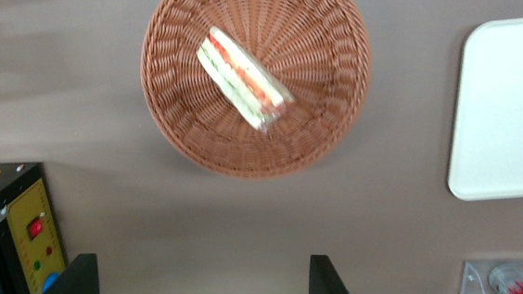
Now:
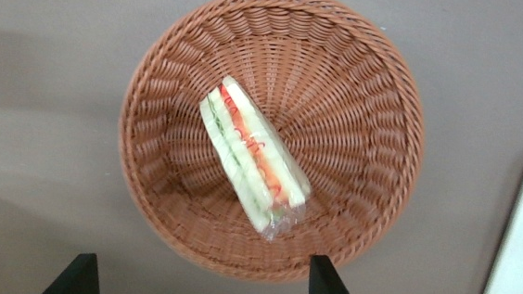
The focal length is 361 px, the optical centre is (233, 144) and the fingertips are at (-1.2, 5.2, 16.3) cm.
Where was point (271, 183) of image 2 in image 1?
[257, 93]
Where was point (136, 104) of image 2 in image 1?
[150, 63]
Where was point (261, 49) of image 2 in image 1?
[233, 0]
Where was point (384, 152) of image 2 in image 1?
[344, 58]
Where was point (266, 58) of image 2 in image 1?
[239, 6]
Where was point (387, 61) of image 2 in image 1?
out of view
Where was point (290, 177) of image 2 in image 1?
[271, 87]
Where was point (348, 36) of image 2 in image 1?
out of view
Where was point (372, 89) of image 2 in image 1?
[324, 11]
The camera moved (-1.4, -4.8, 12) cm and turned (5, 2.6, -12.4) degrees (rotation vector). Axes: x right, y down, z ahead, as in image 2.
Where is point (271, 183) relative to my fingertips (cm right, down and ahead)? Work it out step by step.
In image 1: (257, 93)
Lens distortion: small
Corrected for the turn = (257, 93) rotated by (-5, -2.6, 12.4) degrees = (247, 129)
Disparity in y = 129 - 183 = -54 px
Pixels from centre = 129 - 144 = -15 px
Depth = (focal length · move down - pixels from centre · move ahead) / disparity = (361 · (-4.8) - (-15) · 12) / (-54) = (-1732.8 - (-180)) / (-54) = -1552.8 / (-54) = 28.8 cm
Right of the camera = (x - centre x) · depth / focal length = (271 - 233) · 28.8 / 361 = 3.0 cm
Down from the camera = (y - centre y) · depth / focal length = (183 - 144) · 28.8 / 361 = 3.1 cm
Offset = (right, down, depth) - fingertips = (3.0, 3.1, 28.8) - (-1.2, 5.2, 16.3) = (4.2, -2.1, 12.5) cm
Between the fingers? no
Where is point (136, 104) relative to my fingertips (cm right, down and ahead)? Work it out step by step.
In image 1: (150, 63)
Lens distortion: small
Corrected for the turn = (150, 63) rotated by (-5, -2.6, 12.4) degrees = (150, 77)
Disparity in y = 77 - 104 = -27 px
Pixels from centre = 77 - 144 = -67 px
Depth = (focal length · move down - pixels from centre · move ahead) / disparity = (361 · (-4.8) - (-67) · 12) / (-27) = (-1732.8 - (-804)) / (-27) = -928.8 / (-27) = 34.4 cm
Right of the camera = (x - centre x) · depth / focal length = (136 - 233) · 34.4 / 361 = -9.2 cm
Down from the camera = (y - centre y) · depth / focal length = (104 - 144) · 34.4 / 361 = -3.8 cm
Offset = (right, down, depth) - fingertips = (-9.2, -3.8, 34.4) - (-1.2, 5.2, 16.3) = (-8.0, -9.0, 18.1) cm
Between the fingers? no
